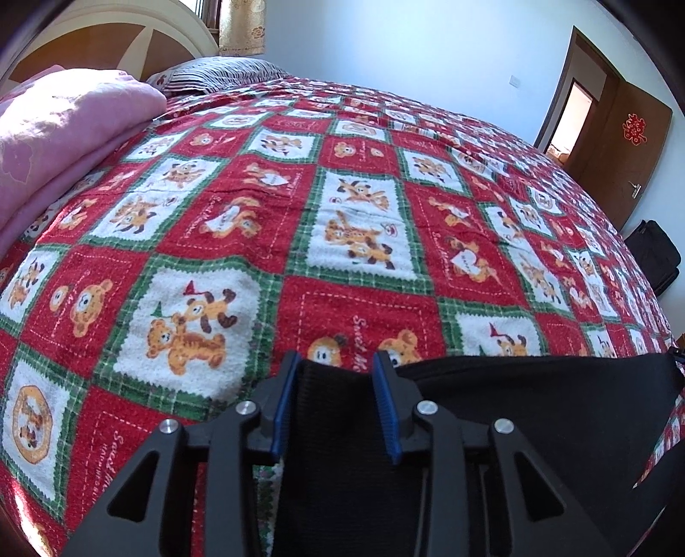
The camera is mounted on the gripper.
From the look of it, point (440, 390) is 106 mm from the camera.
In the real scene, point (365, 231) and point (199, 201) are separated by 138 mm, point to point.
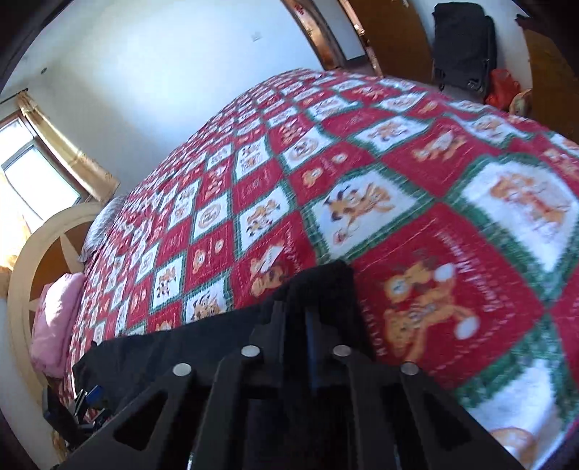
From the look of it, point (324, 163) is 256 mm from the camera.
In the real scene, point (241, 255) and point (324, 163) are separated by 147 mm, point to point.
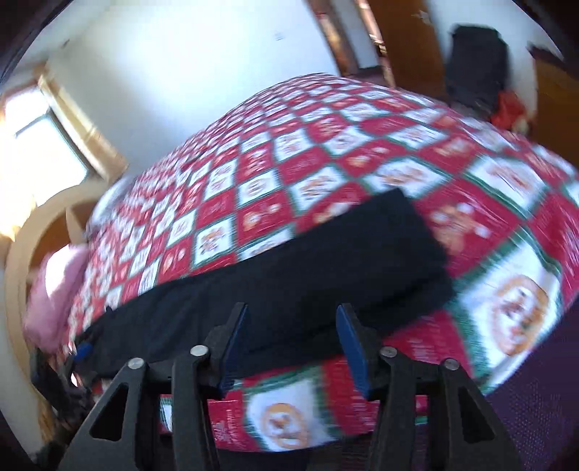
From the look of it, point (149, 209) is 677 mm from the camera.
In the real scene, point (230, 280) and point (187, 185) are separated by 478 mm, point to point.
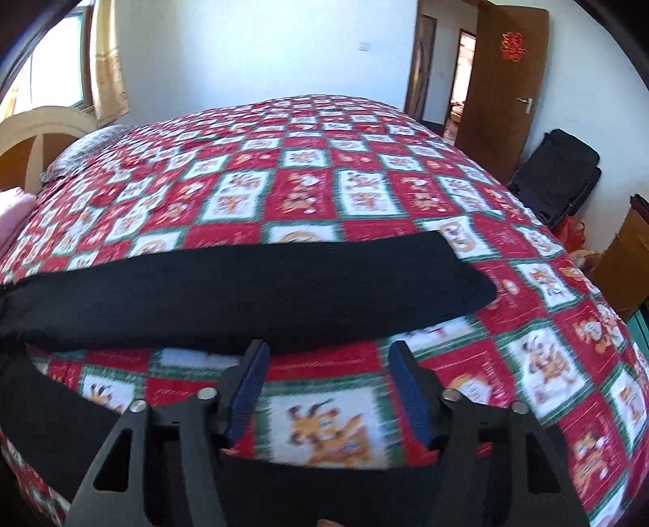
From the look of it, point (501, 415) is 58 mm from the camera.
In the real scene, point (366, 198) and point (455, 360) are separated by 259 mm, point to point.
